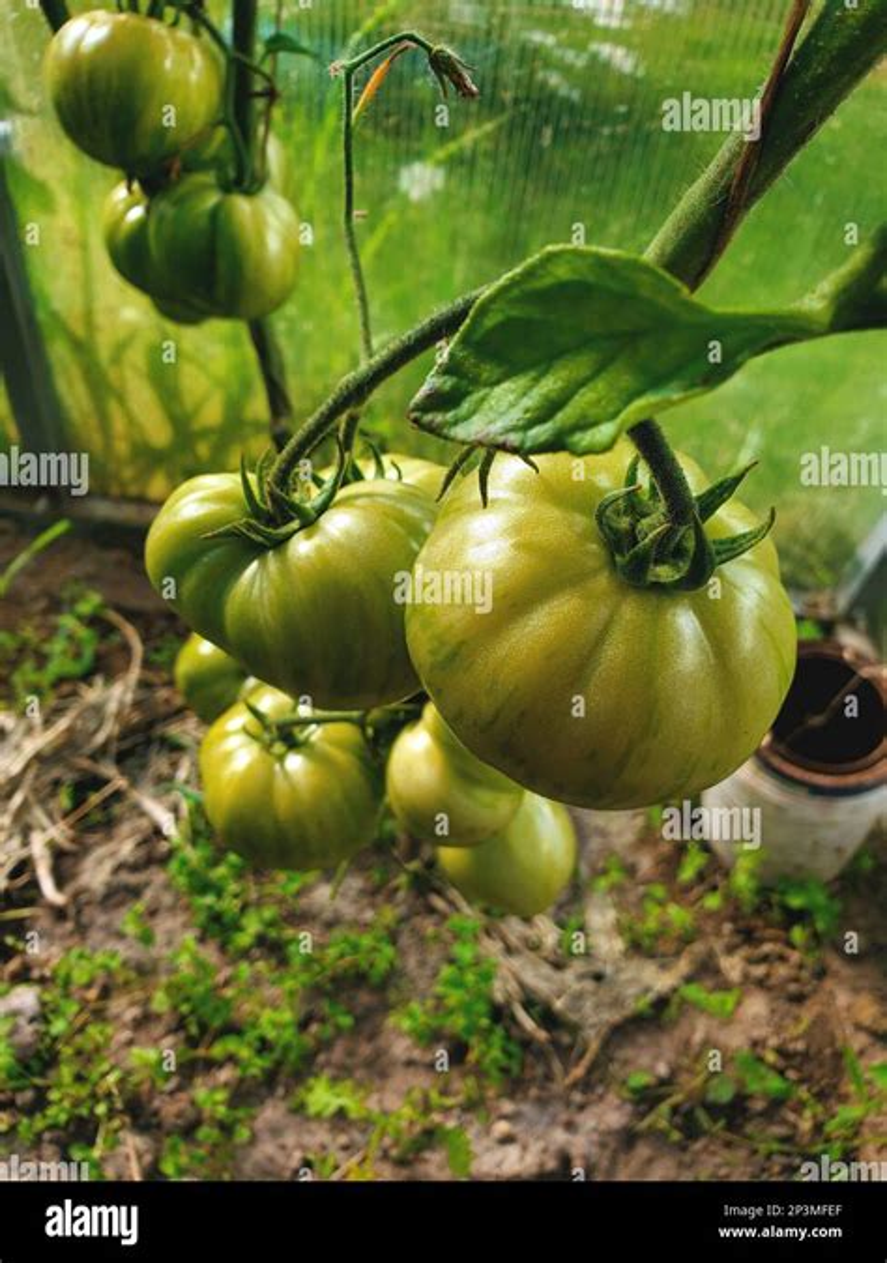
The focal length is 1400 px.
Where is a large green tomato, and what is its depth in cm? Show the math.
Location: (594, 642)
Endpoints: (421, 552), (762, 732)
Size in pixels = sqrt((762 - 421)^2 + (732 - 552)^2) = 386 px
Physical size: about 9.4 cm
Distance = focal length * physical size / size in pixels = 1400 * 9.4 / 386 = 34.1 cm
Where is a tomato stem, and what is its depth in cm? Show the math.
Location: (350, 217)
Endpoints: (343, 72), (365, 360)
Size in pixels = sqrt((365 - 343)^2 + (360 - 72)^2) = 289 px
Physical size: about 9.0 cm
Distance = focal length * physical size / size in pixels = 1400 * 9.0 / 289 = 43.6 cm
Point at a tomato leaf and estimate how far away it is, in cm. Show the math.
Location: (586, 354)
Endpoints: (414, 399), (811, 313)
Size in pixels = sqrt((811 - 414)^2 + (399 - 313)^2) = 406 px
Physical size: about 8.0 cm
Distance = focal length * physical size / size in pixels = 1400 * 8.0 / 406 = 27.6 cm
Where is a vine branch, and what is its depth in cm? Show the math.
Location: (369, 384)
Endpoints: (270, 472), (481, 290)
Size in pixels = sqrt((481 - 270)^2 + (472 - 290)^2) = 279 px
Physical size: about 7.3 cm
Distance = focal length * physical size / size in pixels = 1400 * 7.3 / 279 = 36.6 cm
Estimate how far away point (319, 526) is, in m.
0.40
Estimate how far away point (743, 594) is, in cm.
34.6
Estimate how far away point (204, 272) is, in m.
0.57
